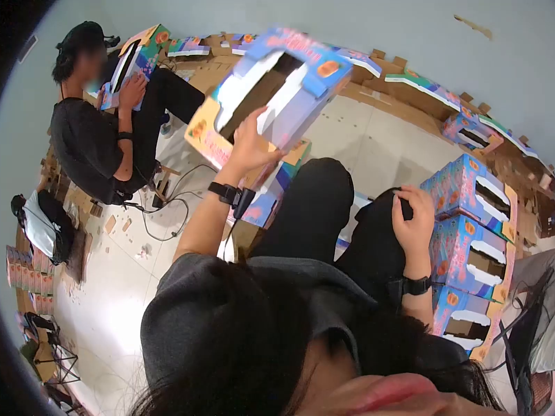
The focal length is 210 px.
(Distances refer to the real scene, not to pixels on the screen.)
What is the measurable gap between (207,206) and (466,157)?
884 millimetres

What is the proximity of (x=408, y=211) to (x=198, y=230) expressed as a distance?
1.263 ft

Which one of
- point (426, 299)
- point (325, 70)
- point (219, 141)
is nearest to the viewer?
point (426, 299)

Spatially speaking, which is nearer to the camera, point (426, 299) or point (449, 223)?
point (426, 299)

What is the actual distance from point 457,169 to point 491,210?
22.0 cm

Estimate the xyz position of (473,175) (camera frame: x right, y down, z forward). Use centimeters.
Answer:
(72.6, -12.5, 53.4)

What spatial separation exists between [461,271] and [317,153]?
0.882 metres

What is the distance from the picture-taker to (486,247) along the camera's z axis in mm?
473

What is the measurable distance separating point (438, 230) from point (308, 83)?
71.6 cm

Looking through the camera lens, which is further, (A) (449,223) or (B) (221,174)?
(A) (449,223)

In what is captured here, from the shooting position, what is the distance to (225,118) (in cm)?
48.0

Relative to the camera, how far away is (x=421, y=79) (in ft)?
2.694

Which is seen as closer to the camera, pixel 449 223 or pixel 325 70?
pixel 325 70

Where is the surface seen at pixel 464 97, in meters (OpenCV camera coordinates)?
(1.034, -0.642, 0.722)

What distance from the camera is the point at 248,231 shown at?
1.646ft

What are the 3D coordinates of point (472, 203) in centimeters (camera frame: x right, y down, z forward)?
(68.4, -1.4, 51.8)

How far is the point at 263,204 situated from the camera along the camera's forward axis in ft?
2.298

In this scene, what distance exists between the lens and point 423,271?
0.312 meters

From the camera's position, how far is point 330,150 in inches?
42.35

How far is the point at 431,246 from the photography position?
66.9 cm

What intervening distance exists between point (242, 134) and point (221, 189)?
12.8 cm

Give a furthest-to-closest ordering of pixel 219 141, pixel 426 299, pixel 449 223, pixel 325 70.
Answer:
1. pixel 449 223
2. pixel 219 141
3. pixel 325 70
4. pixel 426 299

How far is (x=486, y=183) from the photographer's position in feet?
1.722
